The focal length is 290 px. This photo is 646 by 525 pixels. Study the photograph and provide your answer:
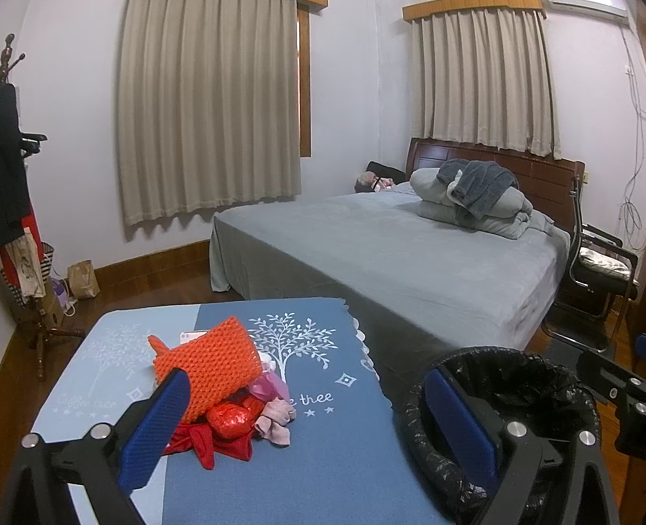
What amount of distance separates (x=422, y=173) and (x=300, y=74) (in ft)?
5.094

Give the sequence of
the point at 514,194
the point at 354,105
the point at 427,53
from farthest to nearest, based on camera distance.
the point at 354,105 > the point at 427,53 > the point at 514,194

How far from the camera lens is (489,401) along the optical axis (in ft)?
1.456

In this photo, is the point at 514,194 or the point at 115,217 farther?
the point at 115,217

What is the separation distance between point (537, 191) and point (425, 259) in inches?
66.92

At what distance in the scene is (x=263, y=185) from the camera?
7.813ft

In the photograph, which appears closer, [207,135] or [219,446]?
[219,446]

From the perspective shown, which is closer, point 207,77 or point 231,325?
point 231,325

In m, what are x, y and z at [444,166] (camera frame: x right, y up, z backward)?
(0.724, 0.580, -1.564)

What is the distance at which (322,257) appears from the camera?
41.99 inches

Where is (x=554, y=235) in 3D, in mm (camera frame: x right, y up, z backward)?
(1602, 225, -1539)

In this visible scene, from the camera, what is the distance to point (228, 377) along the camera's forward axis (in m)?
0.309

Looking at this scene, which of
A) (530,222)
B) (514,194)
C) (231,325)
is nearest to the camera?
(231,325)

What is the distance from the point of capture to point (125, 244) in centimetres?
183.3

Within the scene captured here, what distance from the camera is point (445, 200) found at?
160.9 cm

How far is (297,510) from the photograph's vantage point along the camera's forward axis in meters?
0.223

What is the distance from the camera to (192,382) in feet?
1.015

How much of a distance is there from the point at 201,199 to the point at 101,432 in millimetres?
2296

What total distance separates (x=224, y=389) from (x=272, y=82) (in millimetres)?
2480

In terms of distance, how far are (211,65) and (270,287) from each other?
5.944 feet

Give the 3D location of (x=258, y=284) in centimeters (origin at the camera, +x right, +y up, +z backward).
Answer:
(-31.8, -10.6, -142.2)

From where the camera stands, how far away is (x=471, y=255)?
1090mm

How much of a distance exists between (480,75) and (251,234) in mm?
2409
